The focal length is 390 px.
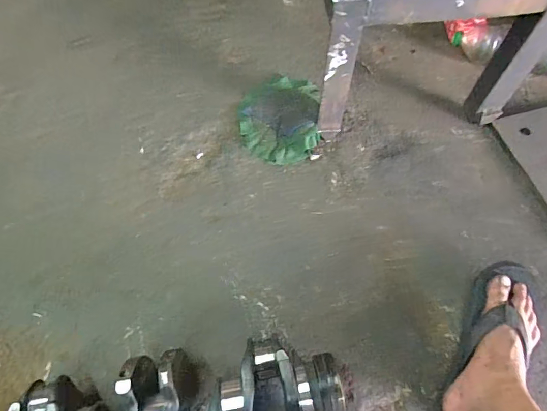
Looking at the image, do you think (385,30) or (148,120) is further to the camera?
(385,30)

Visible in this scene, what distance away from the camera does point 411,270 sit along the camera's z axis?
697 millimetres

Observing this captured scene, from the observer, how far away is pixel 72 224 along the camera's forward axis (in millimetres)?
743

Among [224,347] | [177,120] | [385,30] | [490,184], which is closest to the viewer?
[224,347]

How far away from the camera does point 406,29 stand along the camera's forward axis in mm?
956

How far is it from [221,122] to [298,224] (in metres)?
0.290

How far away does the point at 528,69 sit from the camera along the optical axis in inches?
27.69

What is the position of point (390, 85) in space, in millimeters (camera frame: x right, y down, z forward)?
(267, -274, 898)

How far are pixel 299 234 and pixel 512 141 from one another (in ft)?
1.608

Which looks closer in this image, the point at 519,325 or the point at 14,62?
the point at 519,325

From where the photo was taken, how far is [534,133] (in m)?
0.822

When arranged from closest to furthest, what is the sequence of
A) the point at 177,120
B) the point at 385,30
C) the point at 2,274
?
1. the point at 2,274
2. the point at 177,120
3. the point at 385,30

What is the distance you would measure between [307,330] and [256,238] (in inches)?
7.18

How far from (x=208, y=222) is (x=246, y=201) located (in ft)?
0.268

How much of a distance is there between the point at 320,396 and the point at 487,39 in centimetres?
83.5

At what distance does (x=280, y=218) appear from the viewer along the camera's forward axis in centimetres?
73.2

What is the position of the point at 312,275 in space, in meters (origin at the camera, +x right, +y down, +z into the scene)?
(0.068, 0.122, 0.686)

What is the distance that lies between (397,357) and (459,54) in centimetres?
71.2

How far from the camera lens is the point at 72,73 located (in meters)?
0.967

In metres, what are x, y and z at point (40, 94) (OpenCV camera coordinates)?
(-0.543, -0.258, 0.918)

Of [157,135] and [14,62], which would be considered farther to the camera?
[14,62]

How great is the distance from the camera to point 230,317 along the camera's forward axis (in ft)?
2.162

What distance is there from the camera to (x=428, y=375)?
619 mm
